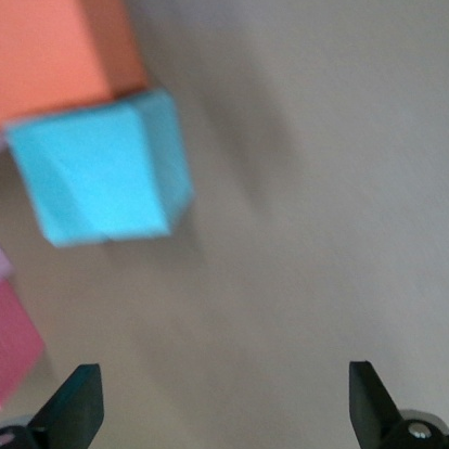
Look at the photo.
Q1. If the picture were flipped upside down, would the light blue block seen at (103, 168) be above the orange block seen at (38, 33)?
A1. yes

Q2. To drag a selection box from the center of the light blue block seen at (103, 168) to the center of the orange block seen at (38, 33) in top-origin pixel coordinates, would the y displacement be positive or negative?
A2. negative

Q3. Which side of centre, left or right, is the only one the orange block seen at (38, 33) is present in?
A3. left

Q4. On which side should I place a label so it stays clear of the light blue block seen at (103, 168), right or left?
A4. right

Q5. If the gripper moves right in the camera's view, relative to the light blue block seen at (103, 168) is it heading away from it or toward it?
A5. away from it

